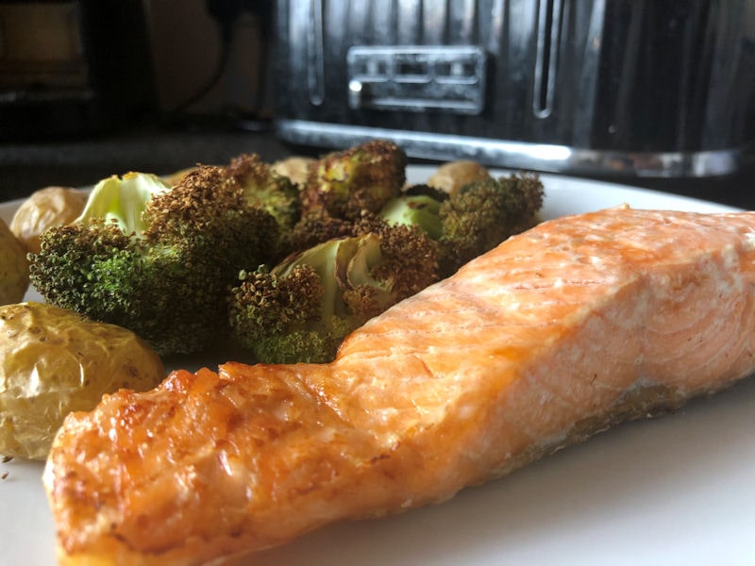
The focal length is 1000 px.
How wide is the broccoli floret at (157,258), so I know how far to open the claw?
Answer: Around 6.4 cm
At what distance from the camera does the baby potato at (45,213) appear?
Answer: Around 30.4 cm
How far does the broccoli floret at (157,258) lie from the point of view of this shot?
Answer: Around 25.6 cm
